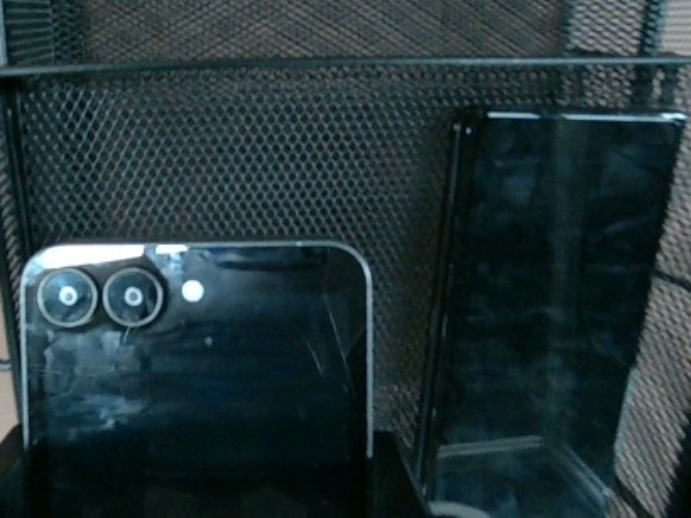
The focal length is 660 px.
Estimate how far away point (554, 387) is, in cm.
21.8
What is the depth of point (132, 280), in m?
0.14
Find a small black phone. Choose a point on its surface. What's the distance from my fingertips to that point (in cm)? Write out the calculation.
Where the fingertips would meet: at (209, 454), depth ~ 16.4 cm
Small black phone: at (198, 382), depth ~ 13.9 cm
Forward = object depth - fingertip depth = 13.9 - 16.4 = -2.5 cm
Right of the fingertips ~ -0.1 cm
Down from the fingertips ~ -2.5 cm
Distance = sqrt(forward**2 + right**2 + down**2) = sqrt((-2.5)**2 + (-0.1)**2 + (-2.5)**2) = 3.5 cm
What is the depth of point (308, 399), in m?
0.14
